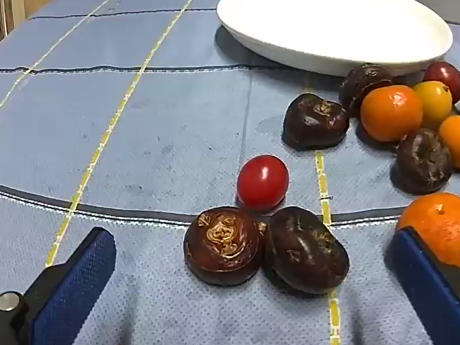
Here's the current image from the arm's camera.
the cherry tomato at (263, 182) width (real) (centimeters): 2.9
